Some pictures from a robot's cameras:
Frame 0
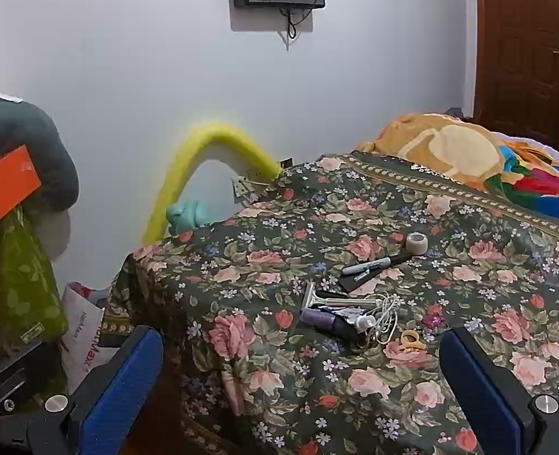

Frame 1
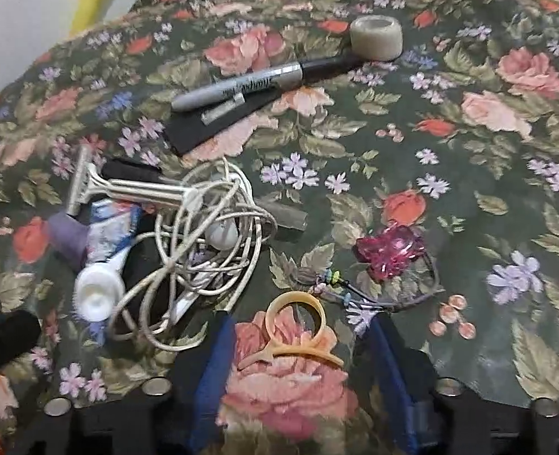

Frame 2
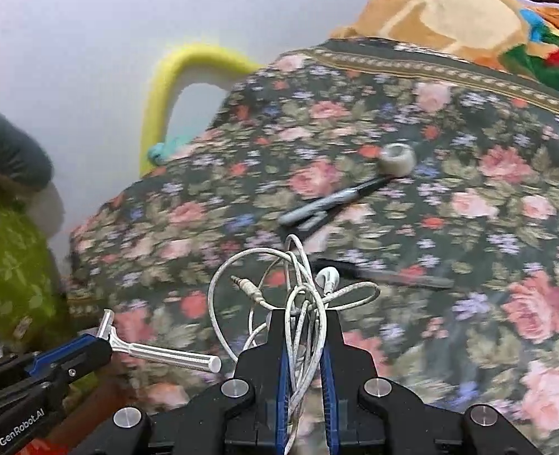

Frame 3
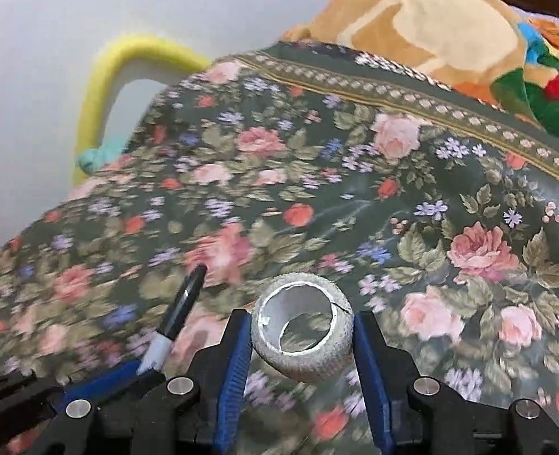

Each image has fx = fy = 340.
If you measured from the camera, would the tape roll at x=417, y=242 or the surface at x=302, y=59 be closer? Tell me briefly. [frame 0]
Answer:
Looks like the tape roll at x=417, y=242.
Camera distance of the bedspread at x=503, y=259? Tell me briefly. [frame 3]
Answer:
It's about 0.228 metres away.
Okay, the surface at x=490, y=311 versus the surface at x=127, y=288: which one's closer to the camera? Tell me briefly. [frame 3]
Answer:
Looks like the surface at x=490, y=311.
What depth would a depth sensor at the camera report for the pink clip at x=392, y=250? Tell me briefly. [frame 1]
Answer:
0.139 metres or so.
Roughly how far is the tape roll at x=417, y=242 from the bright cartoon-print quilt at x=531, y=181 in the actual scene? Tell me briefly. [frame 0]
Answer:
I get 0.458 metres.
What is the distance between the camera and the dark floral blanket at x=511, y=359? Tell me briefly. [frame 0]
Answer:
0.325 metres or so.
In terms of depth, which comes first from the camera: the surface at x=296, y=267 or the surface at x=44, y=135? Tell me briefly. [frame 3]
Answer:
The surface at x=296, y=267 is in front.
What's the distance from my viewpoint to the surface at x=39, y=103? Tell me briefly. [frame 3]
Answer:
Looks like 0.740 metres.
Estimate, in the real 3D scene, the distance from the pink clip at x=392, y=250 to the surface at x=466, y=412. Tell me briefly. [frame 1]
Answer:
0.084 metres
